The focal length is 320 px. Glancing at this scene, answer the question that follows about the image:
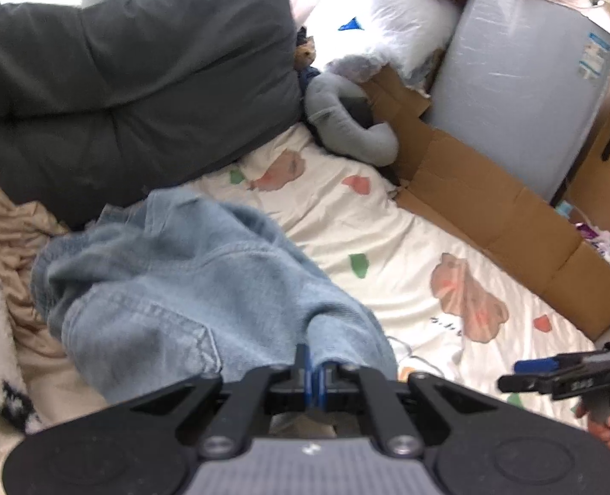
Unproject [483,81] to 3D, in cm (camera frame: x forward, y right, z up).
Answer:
(45.7, 32.5, 31.5)

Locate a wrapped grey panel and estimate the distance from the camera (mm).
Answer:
(519,83), 441 mm

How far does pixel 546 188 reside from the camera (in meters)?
0.505

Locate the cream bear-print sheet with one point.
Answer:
(399, 241)

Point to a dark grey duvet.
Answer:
(122, 83)

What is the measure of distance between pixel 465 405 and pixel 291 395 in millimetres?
52

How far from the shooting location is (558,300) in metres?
0.539

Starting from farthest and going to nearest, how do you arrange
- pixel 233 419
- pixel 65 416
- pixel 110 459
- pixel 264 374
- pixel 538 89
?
1. pixel 538 89
2. pixel 65 416
3. pixel 264 374
4. pixel 233 419
5. pixel 110 459

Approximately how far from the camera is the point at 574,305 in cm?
51.0

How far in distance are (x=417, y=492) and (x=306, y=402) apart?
57 mm

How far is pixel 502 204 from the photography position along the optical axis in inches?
21.49

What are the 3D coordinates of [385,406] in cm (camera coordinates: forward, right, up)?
(7.0, 2.0, -4.0)

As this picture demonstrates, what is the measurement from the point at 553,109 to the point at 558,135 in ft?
0.183

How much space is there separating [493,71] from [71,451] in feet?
2.239

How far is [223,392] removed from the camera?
3.32 inches

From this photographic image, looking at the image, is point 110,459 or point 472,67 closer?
point 110,459

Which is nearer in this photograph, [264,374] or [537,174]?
[264,374]

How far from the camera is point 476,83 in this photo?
463 mm

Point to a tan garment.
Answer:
(6, 232)

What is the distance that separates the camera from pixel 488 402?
0.216ft

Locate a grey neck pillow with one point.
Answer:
(349, 121)

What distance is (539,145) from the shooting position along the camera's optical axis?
0.475 metres
